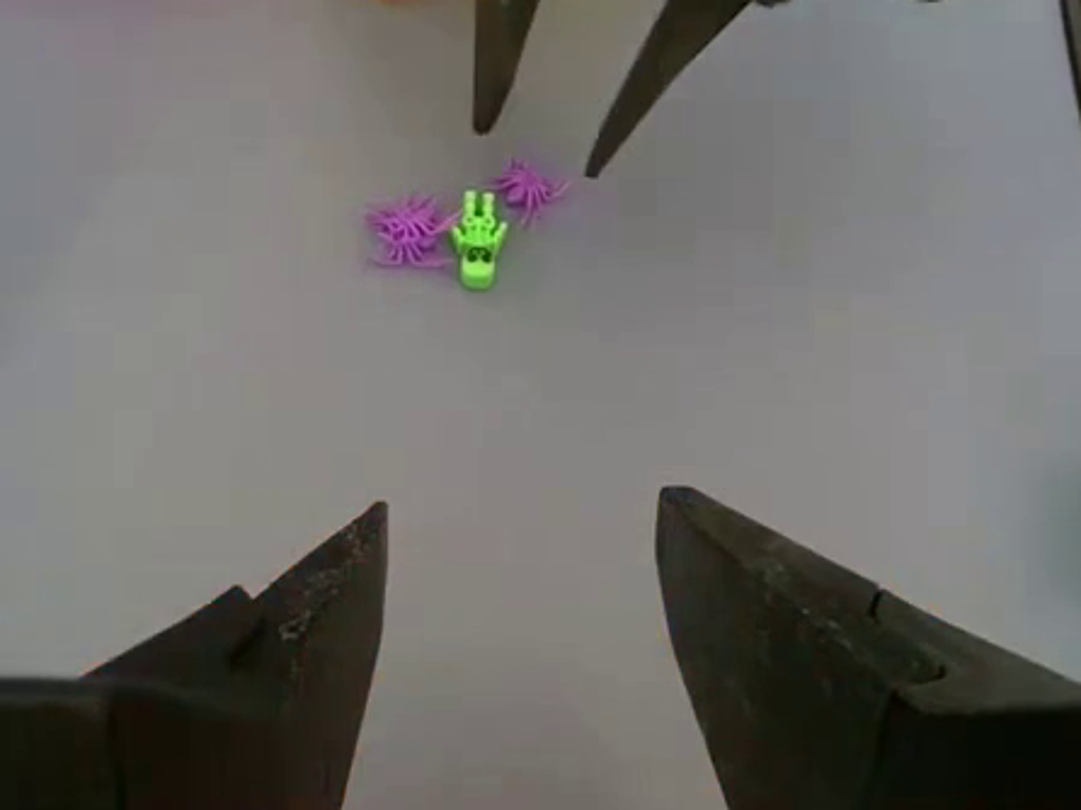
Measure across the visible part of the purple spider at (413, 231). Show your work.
True size: about 2.6 cm
Edge pixels: (372, 231), (447, 231)
Size in the image = 447 - 372 = 75 px
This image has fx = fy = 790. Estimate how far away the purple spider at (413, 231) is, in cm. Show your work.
Depth = focal length * true size / size in the image = 790 * 2.6 / 75 = 27.4 cm
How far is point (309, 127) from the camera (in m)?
0.29
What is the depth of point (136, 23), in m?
0.30
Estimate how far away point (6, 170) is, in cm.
26.9
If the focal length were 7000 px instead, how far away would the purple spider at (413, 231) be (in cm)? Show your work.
Depth = focal length * true size / size in the image = 7000 * 2.6 / 75 = 242.7 cm
